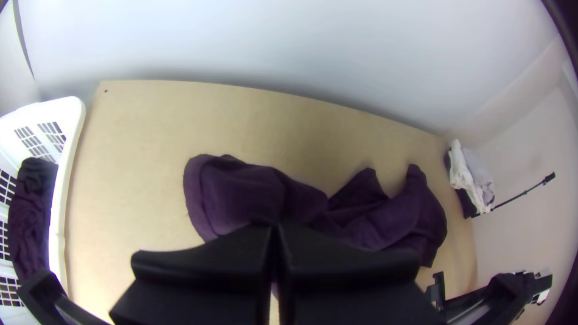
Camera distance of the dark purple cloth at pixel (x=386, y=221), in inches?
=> 13.6 in
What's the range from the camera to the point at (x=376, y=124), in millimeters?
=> 510 mm
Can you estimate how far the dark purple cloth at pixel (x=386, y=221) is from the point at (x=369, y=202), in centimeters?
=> 4.9 cm
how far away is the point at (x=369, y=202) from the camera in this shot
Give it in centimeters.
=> 36.7 cm
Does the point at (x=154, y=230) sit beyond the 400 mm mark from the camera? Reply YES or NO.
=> NO
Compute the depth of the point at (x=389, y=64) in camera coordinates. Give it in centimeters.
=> 48.9 cm
